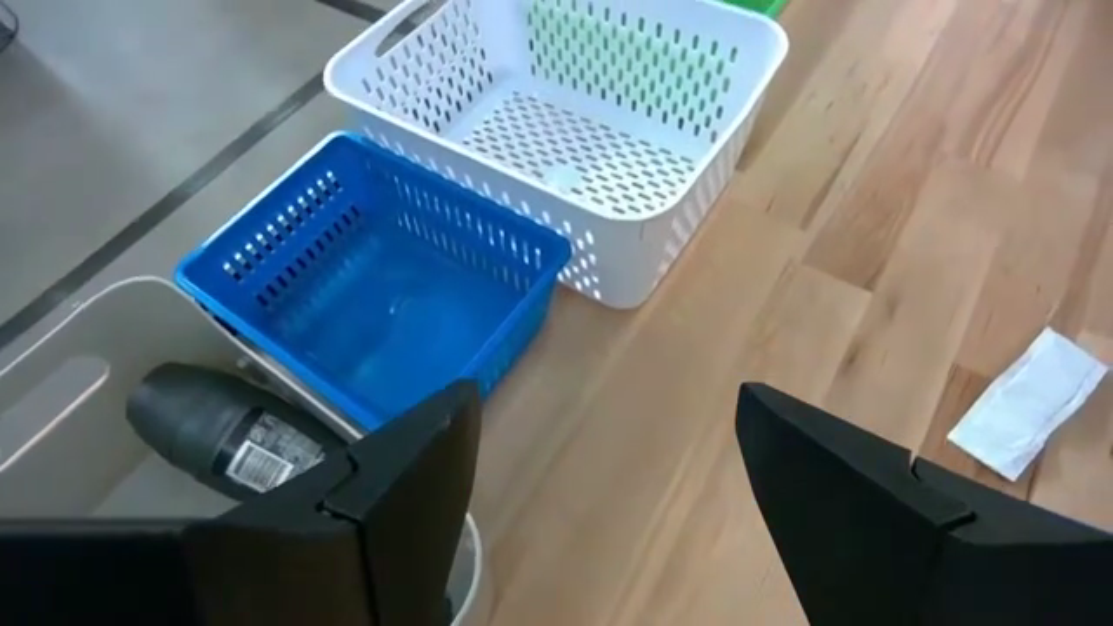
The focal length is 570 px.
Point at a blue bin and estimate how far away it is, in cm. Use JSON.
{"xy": [374, 286], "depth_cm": 31.1}
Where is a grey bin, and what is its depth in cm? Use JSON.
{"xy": [68, 376], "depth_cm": 22.7}
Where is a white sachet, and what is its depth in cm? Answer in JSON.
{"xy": [1025, 404], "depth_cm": 24.8}
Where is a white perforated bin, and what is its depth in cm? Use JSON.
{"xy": [574, 120], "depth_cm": 36.4}
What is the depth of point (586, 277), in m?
0.275
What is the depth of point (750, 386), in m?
0.103
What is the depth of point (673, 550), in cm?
23.4
